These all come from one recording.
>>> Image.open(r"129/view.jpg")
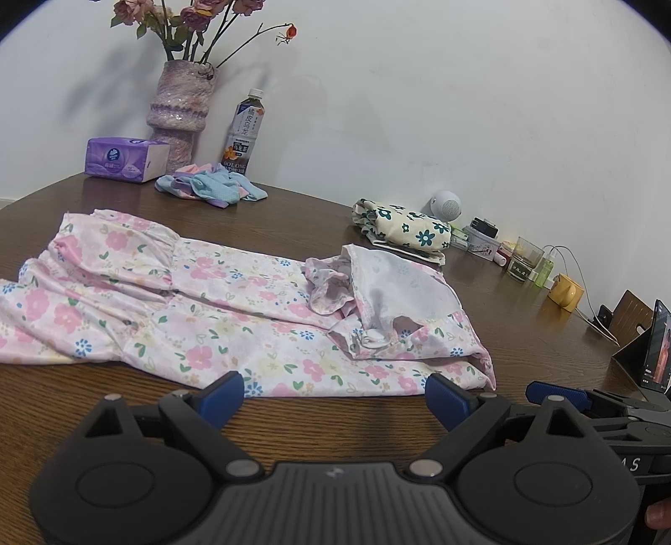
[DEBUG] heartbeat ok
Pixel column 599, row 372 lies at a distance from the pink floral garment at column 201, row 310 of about 58 centimeters.
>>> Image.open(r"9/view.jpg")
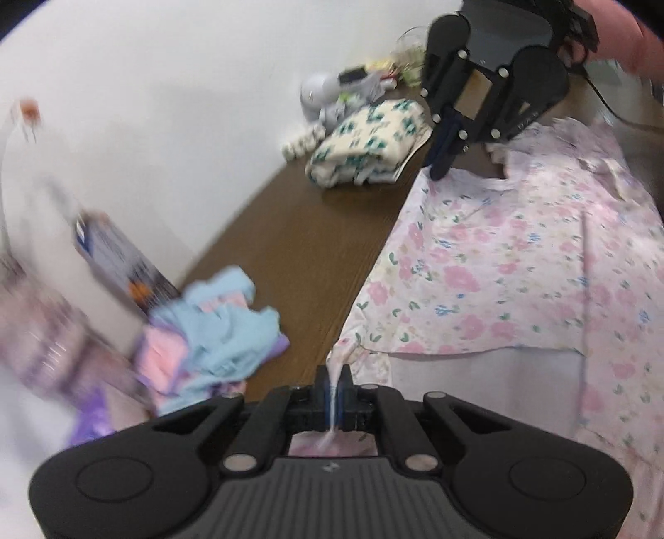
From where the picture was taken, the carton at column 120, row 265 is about 34 centimeters away.
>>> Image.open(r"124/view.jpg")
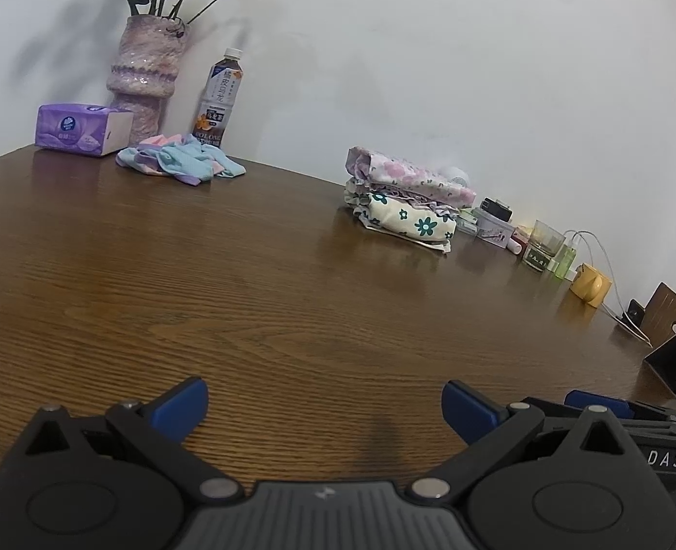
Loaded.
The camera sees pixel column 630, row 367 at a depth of 43 centimeters.
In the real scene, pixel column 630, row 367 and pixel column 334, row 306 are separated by 52 centimeters, point to point.
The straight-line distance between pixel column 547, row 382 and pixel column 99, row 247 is 40 centimeters.
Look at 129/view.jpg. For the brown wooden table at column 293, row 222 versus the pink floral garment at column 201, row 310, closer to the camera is the pink floral garment.
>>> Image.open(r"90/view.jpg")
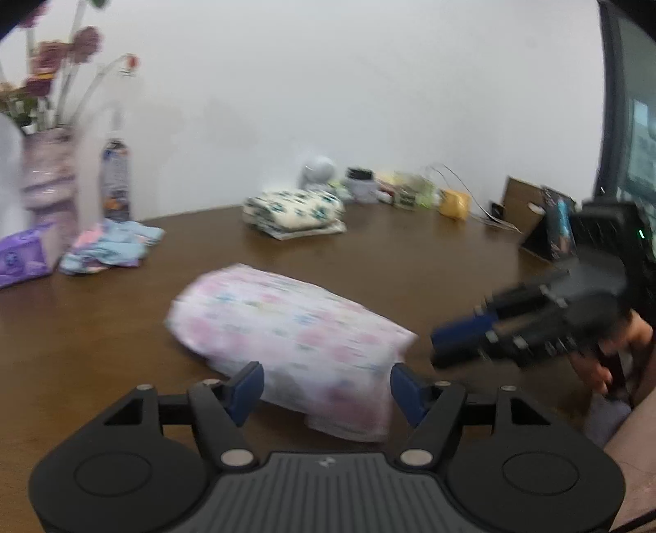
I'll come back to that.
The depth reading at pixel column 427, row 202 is 94 centimeters.
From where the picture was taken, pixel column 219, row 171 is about 68 centimeters away.
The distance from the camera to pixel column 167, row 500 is 4 centimeters.
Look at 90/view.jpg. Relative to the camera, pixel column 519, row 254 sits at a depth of 63 centimeters.
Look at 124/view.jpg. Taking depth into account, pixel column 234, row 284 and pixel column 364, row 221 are 30 centimeters apart.
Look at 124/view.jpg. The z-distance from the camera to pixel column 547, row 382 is 29 centimeters.
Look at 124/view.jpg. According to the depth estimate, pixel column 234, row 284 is 25 centimeters from the camera.
